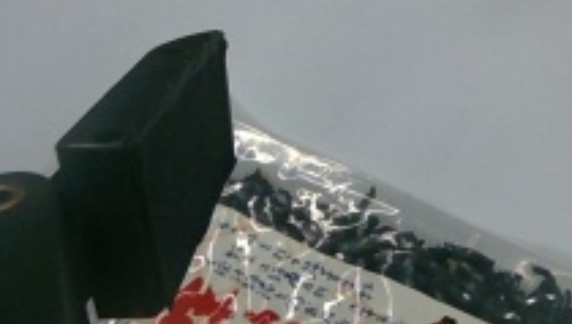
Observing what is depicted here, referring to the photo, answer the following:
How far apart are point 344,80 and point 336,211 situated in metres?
0.074

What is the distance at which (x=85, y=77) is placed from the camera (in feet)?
0.945

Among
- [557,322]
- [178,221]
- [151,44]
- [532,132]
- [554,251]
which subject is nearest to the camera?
[178,221]

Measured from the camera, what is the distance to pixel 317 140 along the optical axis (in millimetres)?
266

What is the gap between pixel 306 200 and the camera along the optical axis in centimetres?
24.1

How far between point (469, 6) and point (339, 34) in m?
0.075

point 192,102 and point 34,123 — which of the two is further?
point 34,123

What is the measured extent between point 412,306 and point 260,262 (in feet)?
0.183

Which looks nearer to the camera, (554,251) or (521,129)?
(554,251)

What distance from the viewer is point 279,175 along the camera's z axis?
252 millimetres

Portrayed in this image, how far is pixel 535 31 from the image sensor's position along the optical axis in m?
0.295

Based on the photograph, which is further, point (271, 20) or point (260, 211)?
point (271, 20)

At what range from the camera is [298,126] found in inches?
10.63

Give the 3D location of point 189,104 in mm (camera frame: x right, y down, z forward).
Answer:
(-14, -9, 91)

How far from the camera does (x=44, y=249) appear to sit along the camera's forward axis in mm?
70

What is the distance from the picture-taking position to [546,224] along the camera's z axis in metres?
0.236

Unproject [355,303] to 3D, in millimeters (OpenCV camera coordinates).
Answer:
(25, 48, 208)

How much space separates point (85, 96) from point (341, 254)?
140mm

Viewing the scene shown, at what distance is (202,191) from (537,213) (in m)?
0.187

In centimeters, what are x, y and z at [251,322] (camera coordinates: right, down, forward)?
(-1.0, 5.3, 20.6)

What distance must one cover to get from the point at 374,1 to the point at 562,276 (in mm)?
169

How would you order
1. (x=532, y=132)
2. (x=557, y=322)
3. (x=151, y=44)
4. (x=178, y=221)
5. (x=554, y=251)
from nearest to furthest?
(x=178, y=221)
(x=557, y=322)
(x=554, y=251)
(x=532, y=132)
(x=151, y=44)

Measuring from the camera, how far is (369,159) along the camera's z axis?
25.9 cm
